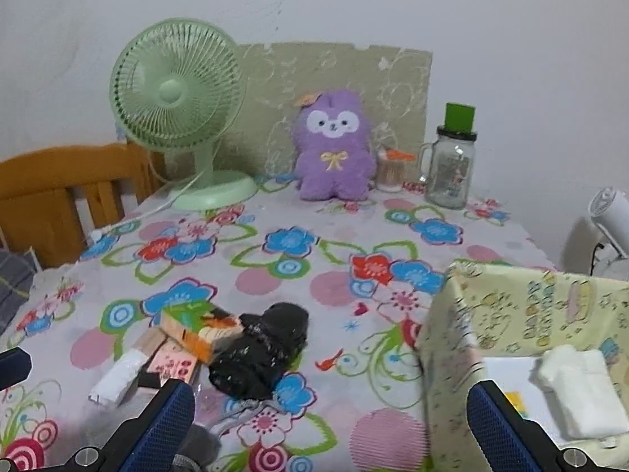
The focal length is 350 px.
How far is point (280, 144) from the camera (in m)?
0.671
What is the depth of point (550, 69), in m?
0.526
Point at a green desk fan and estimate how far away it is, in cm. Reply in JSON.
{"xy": [177, 87], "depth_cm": 39.6}
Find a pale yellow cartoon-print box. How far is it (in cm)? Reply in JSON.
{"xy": [490, 308], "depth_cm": 24.9}
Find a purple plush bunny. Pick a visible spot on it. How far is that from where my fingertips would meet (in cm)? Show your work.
Where the fingertips would meet: at (332, 382), depth ≈ 12.9 cm
Purple plush bunny: at (331, 133), depth ≈ 55.6 cm
Forward = object depth - fingertip depth = 55.6 - 12.9 = 42.7 cm
Right of the fingertips ≈ 0.1 cm
Down from the fingertips ≈ -30.0 cm
Straight-line distance = sqrt(forward^2 + right^2 + down^2) = sqrt(42.7^2 + 0.1^2 + (-30.0)^2) = 52.2 cm
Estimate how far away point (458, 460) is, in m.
0.157
